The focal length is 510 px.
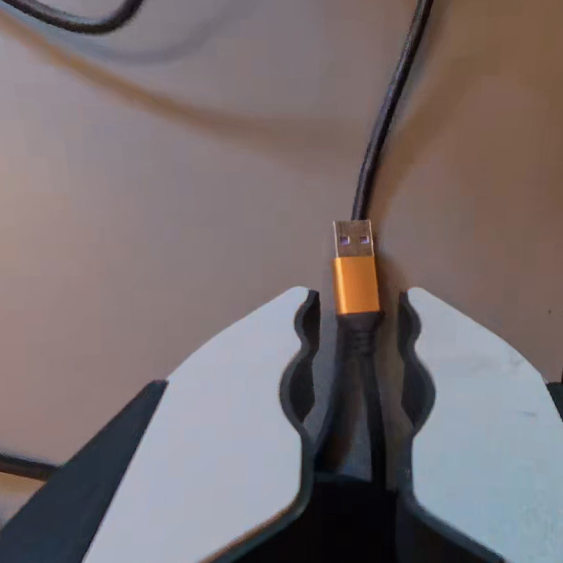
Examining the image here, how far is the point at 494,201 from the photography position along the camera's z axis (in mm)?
174

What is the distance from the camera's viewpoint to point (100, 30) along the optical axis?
0.162 m

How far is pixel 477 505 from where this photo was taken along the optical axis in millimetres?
65

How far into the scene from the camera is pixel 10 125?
16.2 cm

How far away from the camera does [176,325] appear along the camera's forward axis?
161 millimetres

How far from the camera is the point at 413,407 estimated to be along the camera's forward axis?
92mm

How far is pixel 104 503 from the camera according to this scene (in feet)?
0.241
